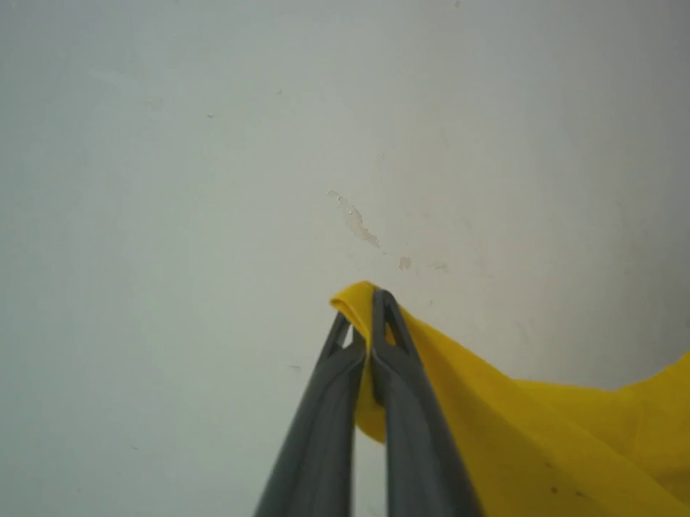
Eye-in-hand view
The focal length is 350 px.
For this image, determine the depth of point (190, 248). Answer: Depth: 0.440 m.
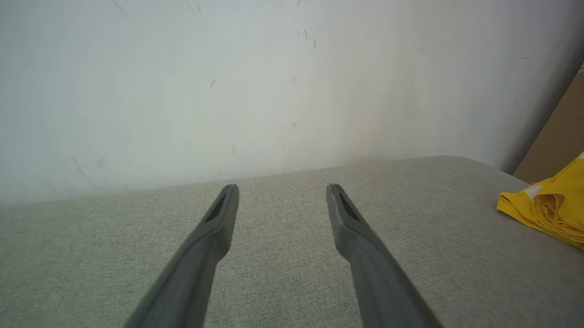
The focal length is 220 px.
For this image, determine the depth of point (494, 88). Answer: Depth: 0.621 m.
